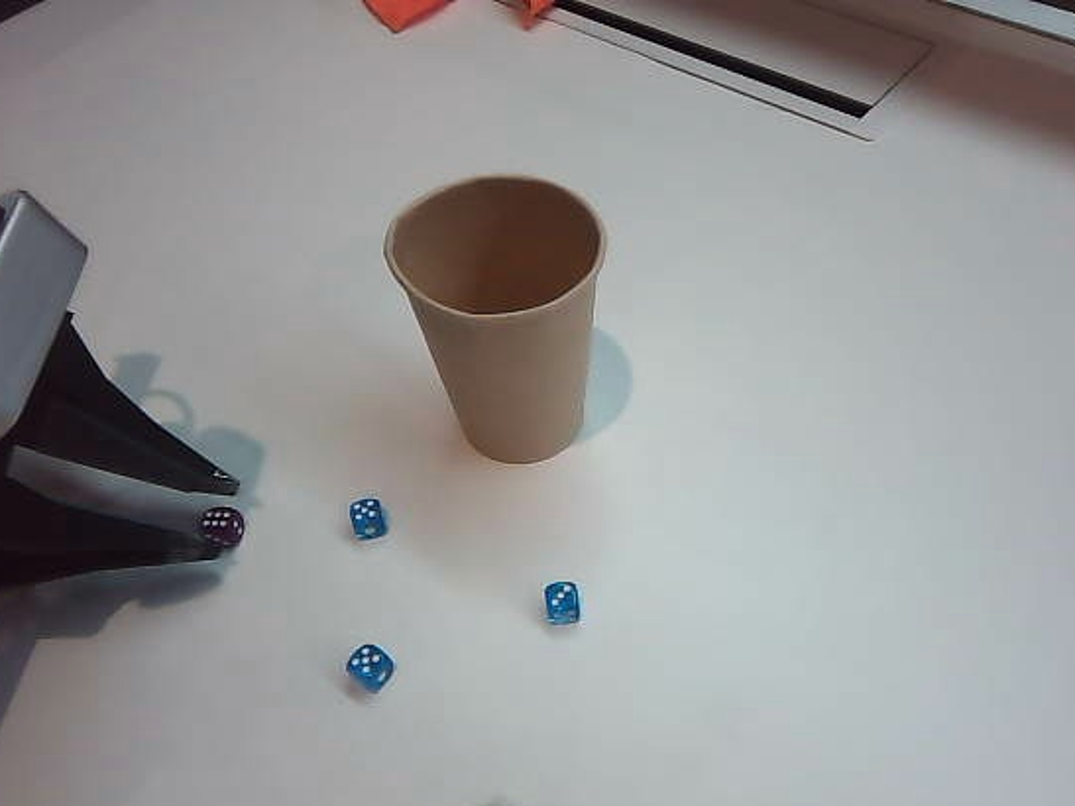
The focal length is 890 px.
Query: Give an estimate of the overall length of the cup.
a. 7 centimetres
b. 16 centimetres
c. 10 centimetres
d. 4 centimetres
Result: c.
